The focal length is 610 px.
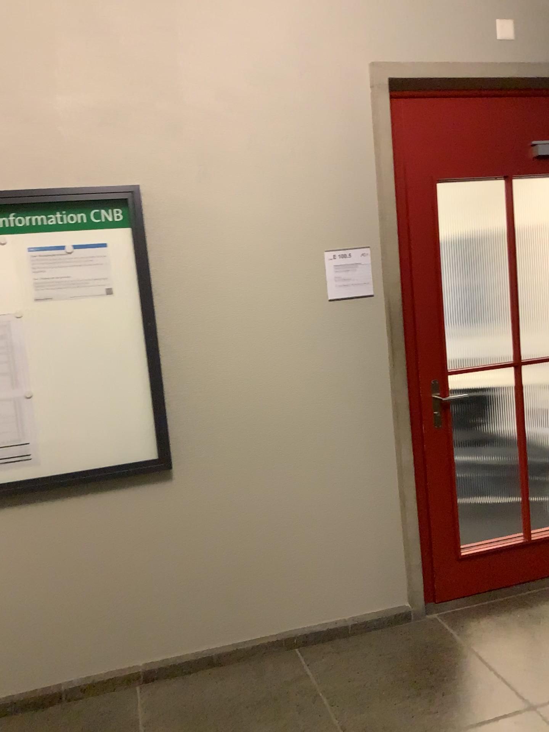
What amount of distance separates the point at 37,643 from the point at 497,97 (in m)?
3.09

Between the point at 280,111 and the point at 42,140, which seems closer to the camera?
the point at 42,140

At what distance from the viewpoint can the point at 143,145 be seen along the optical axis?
237cm

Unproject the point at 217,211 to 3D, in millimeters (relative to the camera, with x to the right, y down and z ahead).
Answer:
(-227, -594, 2467)

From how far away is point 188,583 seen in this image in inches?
100

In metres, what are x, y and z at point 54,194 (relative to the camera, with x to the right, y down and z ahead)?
(-0.83, -0.62, 2.29)

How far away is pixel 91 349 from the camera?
2.38 m

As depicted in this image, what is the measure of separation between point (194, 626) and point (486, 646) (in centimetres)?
121

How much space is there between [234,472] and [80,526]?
2.13 ft

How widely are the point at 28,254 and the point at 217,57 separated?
1.08 m

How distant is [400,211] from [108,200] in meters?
1.27

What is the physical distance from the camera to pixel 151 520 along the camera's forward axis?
8.14 feet

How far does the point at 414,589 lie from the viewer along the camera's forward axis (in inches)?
109

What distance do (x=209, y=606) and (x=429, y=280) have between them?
174 centimetres

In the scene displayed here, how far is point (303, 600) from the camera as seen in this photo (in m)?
2.68

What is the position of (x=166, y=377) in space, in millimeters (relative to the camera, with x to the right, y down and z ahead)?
(-434, 79, 2457)

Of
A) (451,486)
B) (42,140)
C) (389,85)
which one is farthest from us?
(451,486)

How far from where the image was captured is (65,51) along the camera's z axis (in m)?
2.27

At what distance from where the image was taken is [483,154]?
2.81 metres

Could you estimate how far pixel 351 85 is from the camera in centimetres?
257

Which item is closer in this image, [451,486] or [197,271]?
[197,271]

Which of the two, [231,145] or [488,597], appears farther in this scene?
[488,597]

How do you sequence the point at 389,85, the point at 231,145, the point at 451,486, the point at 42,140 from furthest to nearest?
the point at 451,486, the point at 389,85, the point at 231,145, the point at 42,140
